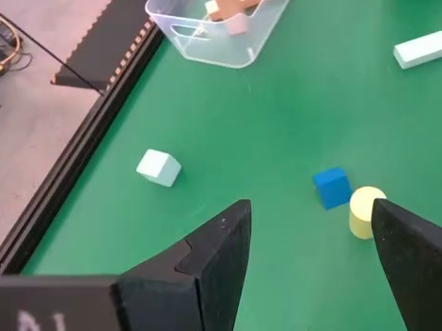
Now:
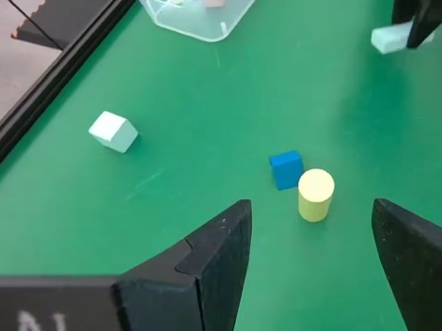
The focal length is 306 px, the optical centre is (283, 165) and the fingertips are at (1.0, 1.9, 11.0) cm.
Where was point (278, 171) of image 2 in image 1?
[323, 190]
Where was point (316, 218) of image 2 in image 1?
[367, 235]
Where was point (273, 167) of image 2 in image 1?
[317, 187]
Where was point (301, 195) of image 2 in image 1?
[352, 214]
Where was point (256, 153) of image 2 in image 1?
[298, 174]
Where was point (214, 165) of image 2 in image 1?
[259, 190]
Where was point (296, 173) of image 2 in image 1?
[343, 191]
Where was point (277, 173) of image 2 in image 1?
[323, 192]
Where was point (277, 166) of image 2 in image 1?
[322, 185]
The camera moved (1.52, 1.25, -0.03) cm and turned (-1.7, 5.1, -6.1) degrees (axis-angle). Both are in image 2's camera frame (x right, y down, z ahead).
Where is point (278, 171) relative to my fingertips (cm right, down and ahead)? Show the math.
In image 1: (323, 190)
Lens distortion: small
Corrected for the turn = (323, 190) rotated by (1.7, -5.1, 6.1) degrees = (293, 183)
Disparity in x = 293 - 278 = 15 px
Pixels from centre = 293 - 283 = 10 px
Depth = (focal length * move right - pixels from centre * move ahead) / disparity = (306 * 1.52 - 10 * (-0.03)) / 15 = (465.12 - (-0.3)) / 15 = 465.42 / 15 = 31.0 cm
Right of the camera = (x - centre x) * depth / focal length = (278 - 283) * 31.0 / 306 = -0.5 cm
Down from the camera = (y - centre y) * depth / focal length = (171 - 165) * 31.0 / 306 = 0.6 cm
From the fingertips = (right, down, depth) - fingertips = (-0.5, 0.6, 31.0) - (1.0, 1.9, 11.0) = (-1.5, -1.3, 20.0) cm
Between the fingers? no
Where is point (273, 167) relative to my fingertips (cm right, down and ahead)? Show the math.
In image 1: (317, 187)
Lens distortion: small
Corrected for the turn = (317, 187) rotated by (1.7, -5.1, 6.1) degrees = (288, 180)
Disparity in x = 288 - 273 = 15 px
Pixels from centre = 288 - 283 = 5 px
Depth = (focal length * move right - pixels from centre * move ahead) / disparity = (306 * 1.52 - 5 * (-0.03)) / 15 = (465.12 - (-0.15)) / 15 = 465.27 / 15 = 31.0 cm
Right of the camera = (x - centre x) * depth / focal length = (273 - 283) * 31.0 / 306 = -1.0 cm
Down from the camera = (y - centre y) * depth / focal length = (167 - 165) * 31.0 / 306 = 0.2 cm
From the fingertips = (right, down, depth) - fingertips = (-1.0, 0.2, 31.0) - (1.0, 1.9, 11.0) = (-2.0, -1.7, 20.0) cm
Between the fingers? no
